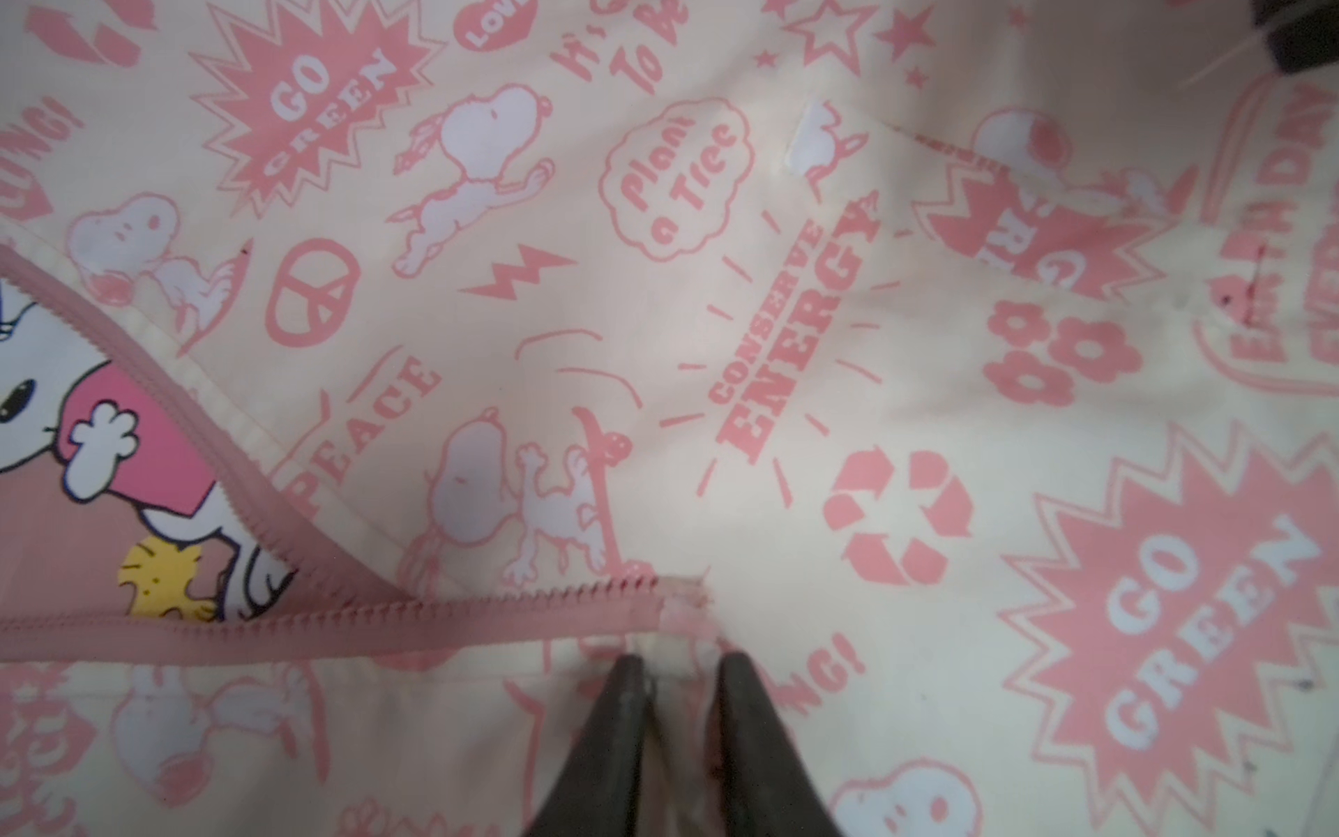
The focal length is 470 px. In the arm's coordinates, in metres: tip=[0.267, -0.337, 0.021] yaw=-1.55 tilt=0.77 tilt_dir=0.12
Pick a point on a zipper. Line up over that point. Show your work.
Zipper: pixel (392, 623)
Going straight down, the gripper lands at: (676, 679)
Error right in the image ~ -0.064 m
Error up in the image ~ 0.009 m
Image right, in the arm's axes = (cos(yaw), sin(yaw)) = (cos(-1.55), sin(-1.55)) = (0.021, -1.000)
Image up, in the arm's axes = (-sin(yaw), cos(yaw)) = (1.000, 0.021)
Move = error right * image right + error up * image up = -0.064 * (0.021, -1.000) + 0.009 * (1.000, 0.021) = (0.008, 0.064) m
Goal = tip + move = (0.267, -0.337) + (0.008, 0.064) = (0.275, -0.273) m
Distance to move = sqrt(0.008**2 + 0.064**2) = 0.064 m
Lined up before moving (within 0.02 m)? 0.064 >= 0.02, so no
